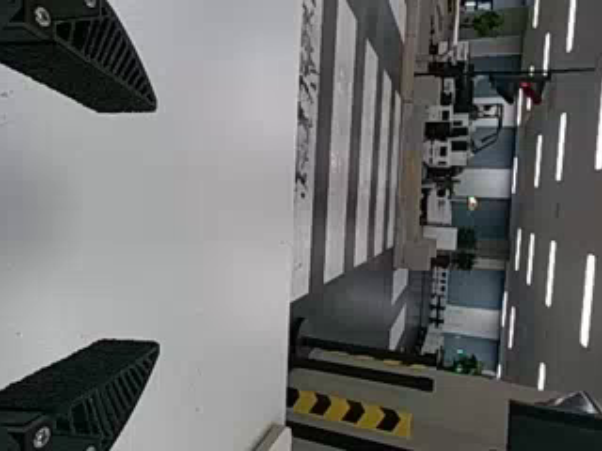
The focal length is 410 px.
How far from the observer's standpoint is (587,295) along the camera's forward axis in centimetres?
536.4

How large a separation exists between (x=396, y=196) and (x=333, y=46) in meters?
3.485

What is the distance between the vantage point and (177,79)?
33.1 centimetres

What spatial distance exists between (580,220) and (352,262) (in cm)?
422.3

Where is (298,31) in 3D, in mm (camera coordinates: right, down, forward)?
(-4, -259, 541)

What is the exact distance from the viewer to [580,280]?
580.1cm

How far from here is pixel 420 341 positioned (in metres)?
10.946

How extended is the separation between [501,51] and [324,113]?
11.262 m

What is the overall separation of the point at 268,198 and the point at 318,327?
276.0 centimetres

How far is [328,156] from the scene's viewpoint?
3.068m

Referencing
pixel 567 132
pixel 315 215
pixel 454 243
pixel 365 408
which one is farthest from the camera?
pixel 454 243

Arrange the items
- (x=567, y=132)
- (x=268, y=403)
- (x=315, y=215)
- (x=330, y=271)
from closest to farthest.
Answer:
1. (x=268, y=403)
2. (x=315, y=215)
3. (x=330, y=271)
4. (x=567, y=132)

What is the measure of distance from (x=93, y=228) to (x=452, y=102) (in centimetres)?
921.0

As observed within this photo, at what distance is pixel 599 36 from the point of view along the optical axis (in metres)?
5.655

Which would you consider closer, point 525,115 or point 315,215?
point 315,215

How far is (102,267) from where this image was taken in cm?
27.3

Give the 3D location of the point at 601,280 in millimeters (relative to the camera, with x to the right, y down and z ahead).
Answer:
(3774, 698, 5040)

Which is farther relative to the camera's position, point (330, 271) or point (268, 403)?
point (330, 271)

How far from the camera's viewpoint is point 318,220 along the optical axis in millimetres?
2952

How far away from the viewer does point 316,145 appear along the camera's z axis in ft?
9.246

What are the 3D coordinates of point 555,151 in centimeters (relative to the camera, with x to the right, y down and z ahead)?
(489.1, -143.0, 770.5)

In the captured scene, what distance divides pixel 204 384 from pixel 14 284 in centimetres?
21.9

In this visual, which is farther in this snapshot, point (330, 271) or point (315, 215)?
point (330, 271)
